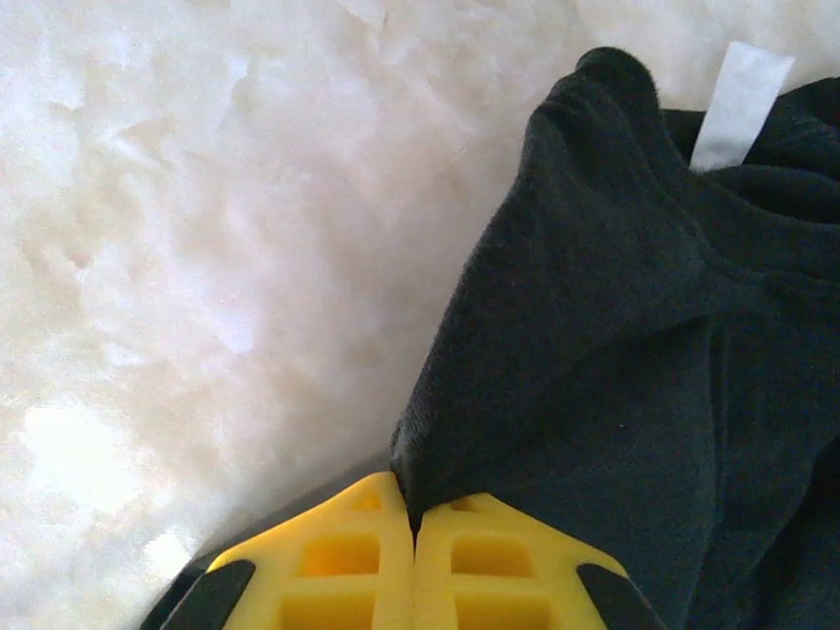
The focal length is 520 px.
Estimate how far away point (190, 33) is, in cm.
16.6
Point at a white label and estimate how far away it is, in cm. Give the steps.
Location: (738, 99)
Endpoints: (710, 102), (764, 121)
Span in the image = √((764 - 710)² + (121 - 102)²) = 57 px
True span ≈ 2.3 cm
Depth = focal length · true span / span in the image = 520 · 2.3 / 57 = 21.0 cm
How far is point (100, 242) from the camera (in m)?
0.16
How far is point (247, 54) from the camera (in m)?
0.17
